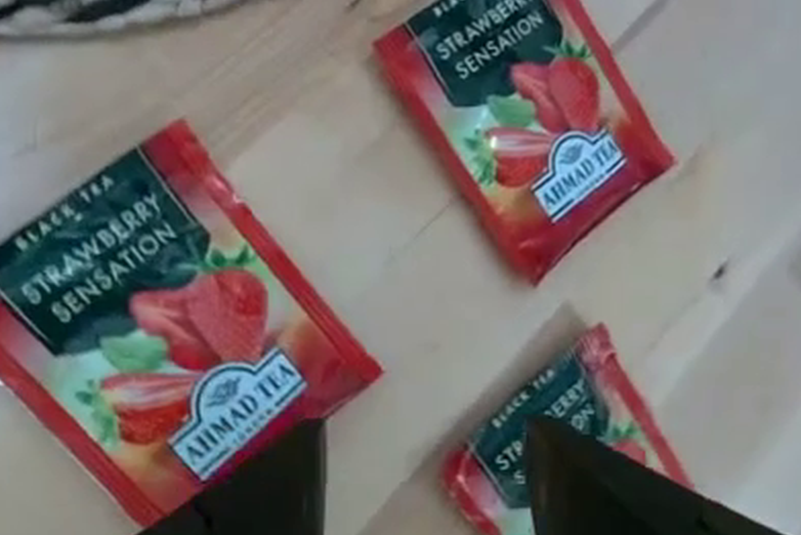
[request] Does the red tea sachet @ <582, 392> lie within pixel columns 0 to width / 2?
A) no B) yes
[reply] A)
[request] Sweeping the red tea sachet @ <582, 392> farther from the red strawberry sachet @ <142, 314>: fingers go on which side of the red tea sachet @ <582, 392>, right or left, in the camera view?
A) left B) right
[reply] A)
